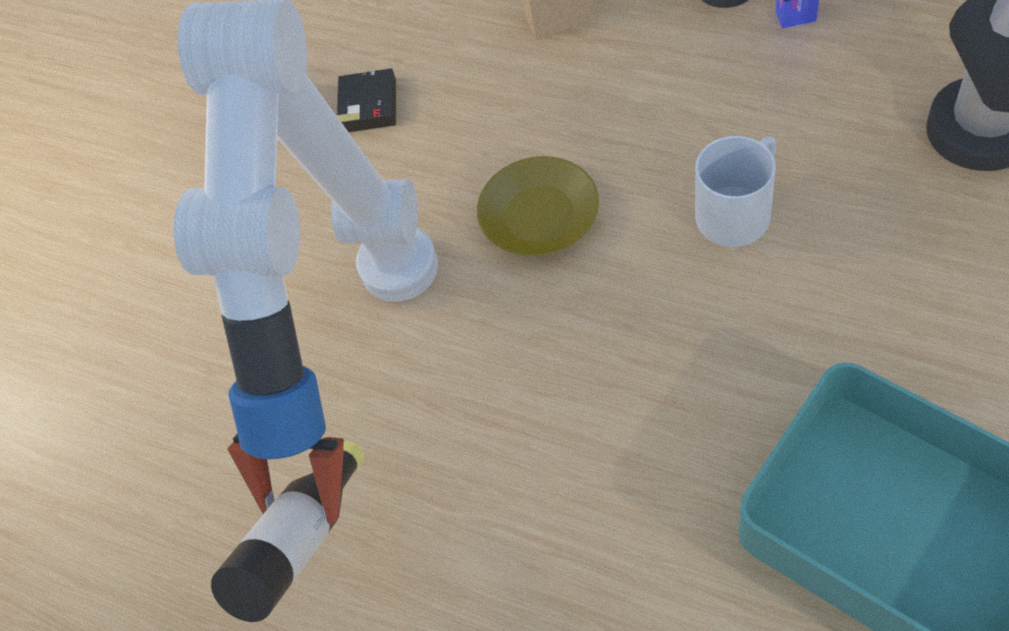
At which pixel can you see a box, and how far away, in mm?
(367, 100), 1493 mm

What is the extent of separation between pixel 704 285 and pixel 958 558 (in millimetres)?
408

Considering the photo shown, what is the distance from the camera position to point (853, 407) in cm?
118.2

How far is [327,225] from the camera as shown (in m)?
1.423

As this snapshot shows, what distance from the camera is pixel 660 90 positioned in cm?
145.4

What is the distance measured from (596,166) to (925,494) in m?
0.570

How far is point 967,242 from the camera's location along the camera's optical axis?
1.267 metres

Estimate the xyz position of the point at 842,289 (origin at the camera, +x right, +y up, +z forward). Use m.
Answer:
(0.393, 0.030, 1.260)

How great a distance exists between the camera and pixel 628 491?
1.175 m

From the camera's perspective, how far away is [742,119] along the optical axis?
1.409 meters

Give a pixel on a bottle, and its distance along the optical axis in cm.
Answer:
[277,546], 96.6 cm

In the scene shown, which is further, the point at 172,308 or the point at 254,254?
the point at 172,308

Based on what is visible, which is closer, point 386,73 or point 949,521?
point 949,521

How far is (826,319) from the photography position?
4.080 ft

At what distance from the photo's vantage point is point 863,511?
1.122 metres

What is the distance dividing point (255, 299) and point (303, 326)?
43.0 centimetres

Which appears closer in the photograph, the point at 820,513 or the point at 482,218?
the point at 820,513

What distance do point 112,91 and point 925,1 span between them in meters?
1.165

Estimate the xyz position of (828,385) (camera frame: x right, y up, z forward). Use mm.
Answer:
(343, -74, 1151)
